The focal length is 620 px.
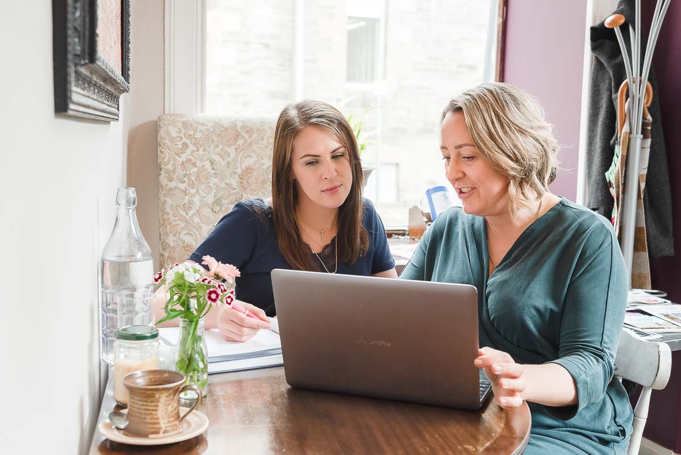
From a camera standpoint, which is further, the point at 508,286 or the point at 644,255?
the point at 644,255

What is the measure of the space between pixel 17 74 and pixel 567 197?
111 inches

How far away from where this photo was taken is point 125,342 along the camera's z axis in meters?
0.95

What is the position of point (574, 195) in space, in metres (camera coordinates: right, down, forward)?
(1.11, -0.15, 2.96)

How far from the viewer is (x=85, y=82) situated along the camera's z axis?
0.83m

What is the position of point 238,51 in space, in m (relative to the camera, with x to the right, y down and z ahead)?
(-0.52, -0.89, 3.13)

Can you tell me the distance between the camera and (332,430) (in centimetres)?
91

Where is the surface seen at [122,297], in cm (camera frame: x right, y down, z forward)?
(-40, 13, 113)

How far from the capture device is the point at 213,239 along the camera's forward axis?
1709 millimetres

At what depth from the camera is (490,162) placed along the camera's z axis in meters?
1.41

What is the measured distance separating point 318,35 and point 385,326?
2.63 meters

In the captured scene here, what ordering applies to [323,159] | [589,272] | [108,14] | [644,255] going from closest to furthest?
[108,14] < [589,272] < [323,159] < [644,255]

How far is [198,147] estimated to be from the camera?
258 centimetres

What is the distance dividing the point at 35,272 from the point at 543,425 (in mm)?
1012

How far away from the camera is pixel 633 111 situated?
2.26m

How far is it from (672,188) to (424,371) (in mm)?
1888

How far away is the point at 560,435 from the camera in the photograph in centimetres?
123

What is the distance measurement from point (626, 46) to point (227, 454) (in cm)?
231

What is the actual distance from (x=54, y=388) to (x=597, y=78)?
98.5 inches

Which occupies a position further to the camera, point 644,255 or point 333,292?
point 644,255

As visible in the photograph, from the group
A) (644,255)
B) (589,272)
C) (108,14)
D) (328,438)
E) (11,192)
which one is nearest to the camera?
(11,192)

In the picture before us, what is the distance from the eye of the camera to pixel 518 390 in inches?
39.1

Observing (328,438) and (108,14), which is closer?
(328,438)
